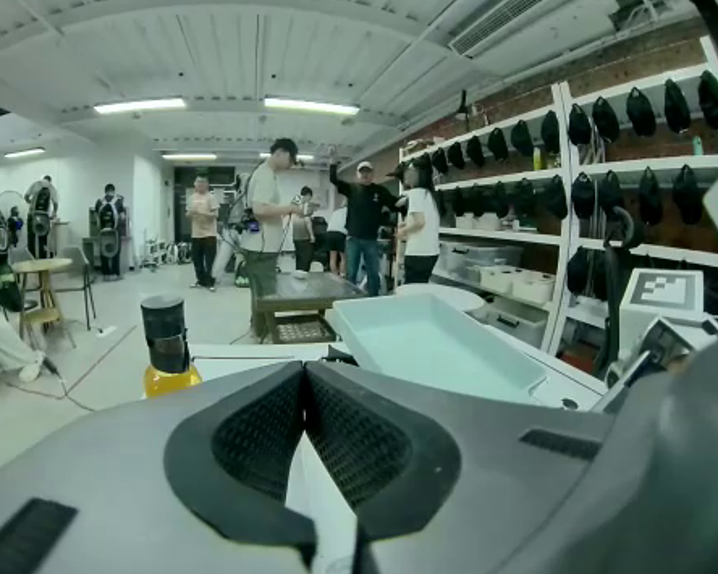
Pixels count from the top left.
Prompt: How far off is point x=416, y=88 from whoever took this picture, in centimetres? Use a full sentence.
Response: The z-distance from the camera to point x=416, y=88 is 293.8 cm.

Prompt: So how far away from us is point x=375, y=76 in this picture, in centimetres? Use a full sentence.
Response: Point x=375, y=76 has a depth from the camera of 260.8 cm.

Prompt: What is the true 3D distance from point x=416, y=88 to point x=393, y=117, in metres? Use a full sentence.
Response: Point x=416, y=88 and point x=393, y=117 sit about 1.024 m from each other.

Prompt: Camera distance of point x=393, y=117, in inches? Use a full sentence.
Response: From the viewpoint of this photo, point x=393, y=117 is 154.0 in away.

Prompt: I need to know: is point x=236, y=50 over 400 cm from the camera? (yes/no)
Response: No.

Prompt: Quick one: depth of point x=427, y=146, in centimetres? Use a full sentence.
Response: Point x=427, y=146 lies at roughly 266.1 cm from the camera.

